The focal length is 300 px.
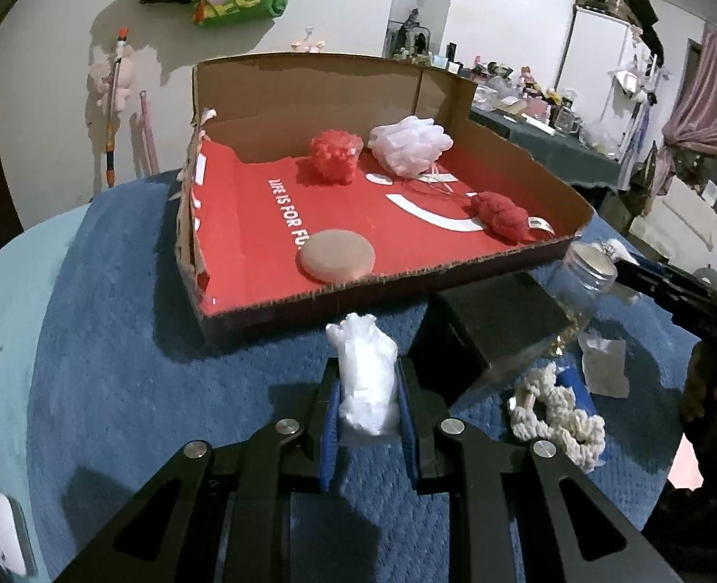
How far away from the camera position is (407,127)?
315 millimetres

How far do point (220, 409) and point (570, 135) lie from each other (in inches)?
68.37

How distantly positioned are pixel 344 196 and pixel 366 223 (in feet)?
0.171

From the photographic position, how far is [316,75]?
28.3 cm

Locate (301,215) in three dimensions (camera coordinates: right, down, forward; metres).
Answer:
(-0.051, -0.068, 0.262)

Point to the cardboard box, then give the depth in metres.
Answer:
[321, 99], 0.308 metres

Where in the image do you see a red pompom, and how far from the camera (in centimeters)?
[334, 156], 27.8 centimeters

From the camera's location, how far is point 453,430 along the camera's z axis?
0.243 feet

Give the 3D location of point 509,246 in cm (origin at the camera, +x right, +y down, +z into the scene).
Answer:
(15.1, -4.5, 27.6)

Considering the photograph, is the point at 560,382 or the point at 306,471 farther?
the point at 560,382

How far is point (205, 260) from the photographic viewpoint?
0.170 m

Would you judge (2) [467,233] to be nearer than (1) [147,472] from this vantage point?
No

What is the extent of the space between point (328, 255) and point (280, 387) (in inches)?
3.93

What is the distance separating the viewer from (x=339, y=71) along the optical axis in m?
0.289

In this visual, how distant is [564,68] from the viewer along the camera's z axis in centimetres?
123.5

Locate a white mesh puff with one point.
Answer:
(410, 144)

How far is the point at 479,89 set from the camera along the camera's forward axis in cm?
86.7

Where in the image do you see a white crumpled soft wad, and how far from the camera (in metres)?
[368,370], 0.102 metres

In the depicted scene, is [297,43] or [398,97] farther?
[297,43]

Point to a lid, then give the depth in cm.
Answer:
(592, 260), 15.1 cm

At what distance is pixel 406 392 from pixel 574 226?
0.951 feet

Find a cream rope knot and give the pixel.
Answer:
[558, 420]

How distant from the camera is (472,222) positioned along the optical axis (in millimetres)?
295
